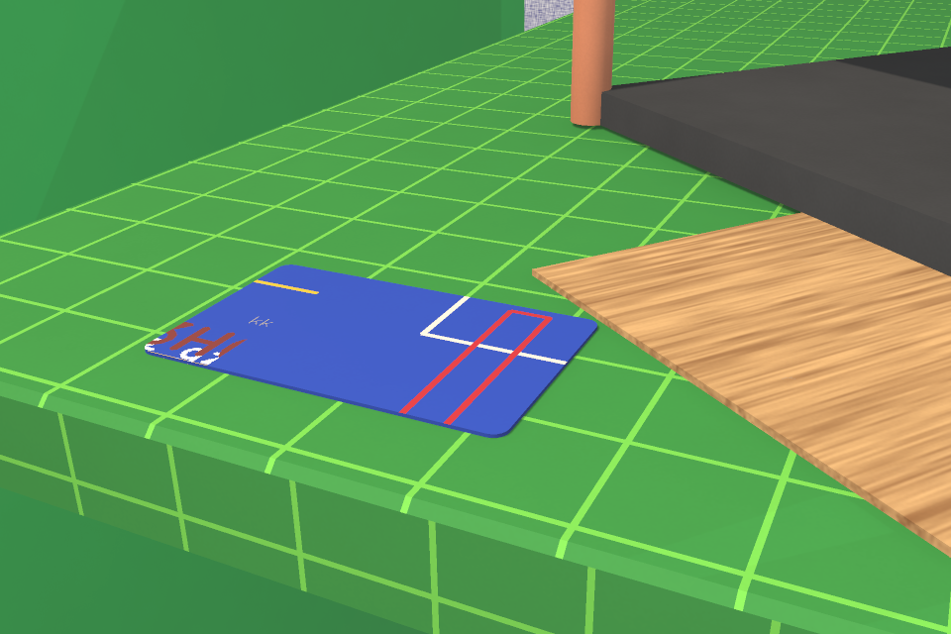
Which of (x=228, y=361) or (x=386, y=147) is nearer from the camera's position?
(x=228, y=361)

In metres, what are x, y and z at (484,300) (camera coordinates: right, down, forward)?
(0.002, -0.004, 0.238)

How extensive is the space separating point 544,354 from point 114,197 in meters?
0.169

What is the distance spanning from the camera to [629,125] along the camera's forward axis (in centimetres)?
36.4

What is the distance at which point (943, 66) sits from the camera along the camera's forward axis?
411mm

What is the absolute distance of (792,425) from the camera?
183 millimetres

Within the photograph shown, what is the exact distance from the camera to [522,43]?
0.554 meters

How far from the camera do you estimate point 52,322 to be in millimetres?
231

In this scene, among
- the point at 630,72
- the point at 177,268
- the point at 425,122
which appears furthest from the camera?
the point at 630,72

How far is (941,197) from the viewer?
10.24 inches

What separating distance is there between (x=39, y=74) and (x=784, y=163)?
0.324m

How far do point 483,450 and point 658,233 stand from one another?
0.396ft

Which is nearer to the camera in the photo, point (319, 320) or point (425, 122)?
point (319, 320)

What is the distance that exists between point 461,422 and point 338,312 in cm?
5.7

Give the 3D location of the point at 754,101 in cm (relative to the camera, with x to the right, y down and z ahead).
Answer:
(10.0, -7.7, 36.0)

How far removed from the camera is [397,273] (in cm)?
25.5

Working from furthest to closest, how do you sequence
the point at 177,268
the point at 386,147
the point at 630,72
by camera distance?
1. the point at 630,72
2. the point at 386,147
3. the point at 177,268

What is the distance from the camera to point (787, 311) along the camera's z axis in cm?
22.8

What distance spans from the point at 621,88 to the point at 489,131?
52mm

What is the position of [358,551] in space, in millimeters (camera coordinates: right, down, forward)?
(-20, 41, 175)

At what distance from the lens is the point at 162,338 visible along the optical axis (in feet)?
0.726

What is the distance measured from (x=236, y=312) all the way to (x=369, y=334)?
0.112 feet
